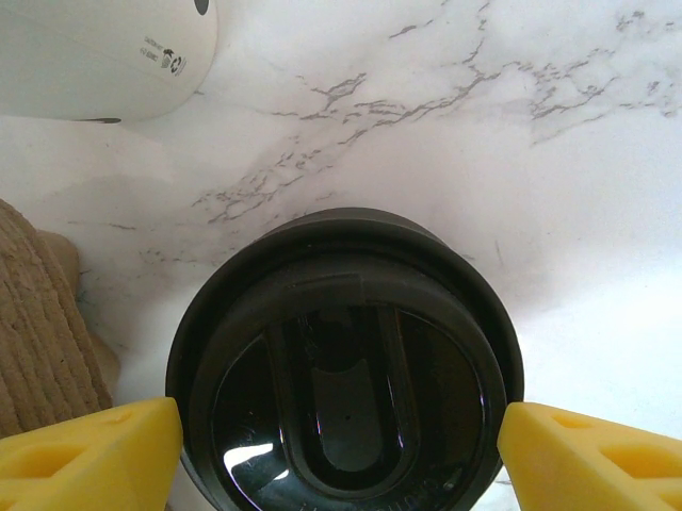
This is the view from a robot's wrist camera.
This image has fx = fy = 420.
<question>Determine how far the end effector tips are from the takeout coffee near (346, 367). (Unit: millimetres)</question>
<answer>13 mm</answer>
